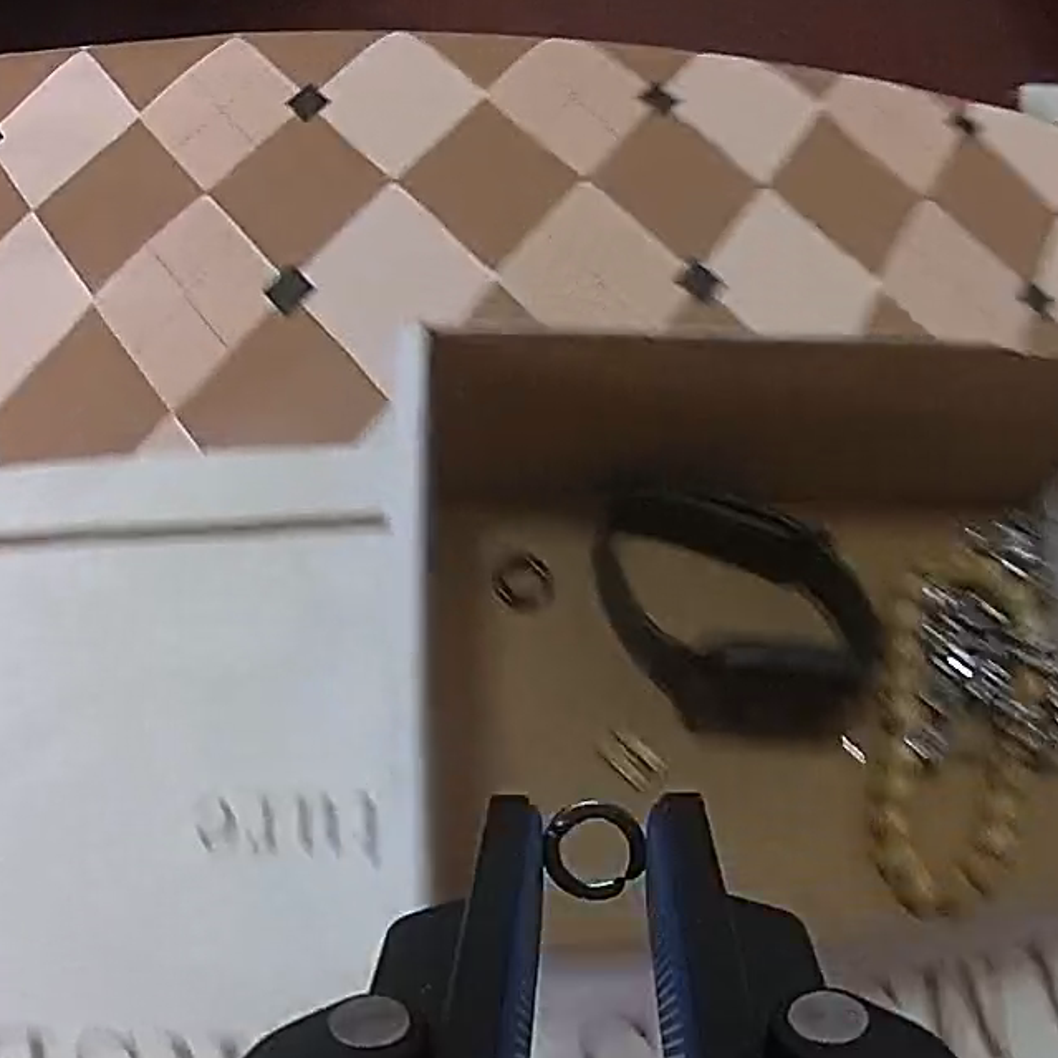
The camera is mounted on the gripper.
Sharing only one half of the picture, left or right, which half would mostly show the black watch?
right

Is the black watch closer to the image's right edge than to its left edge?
yes

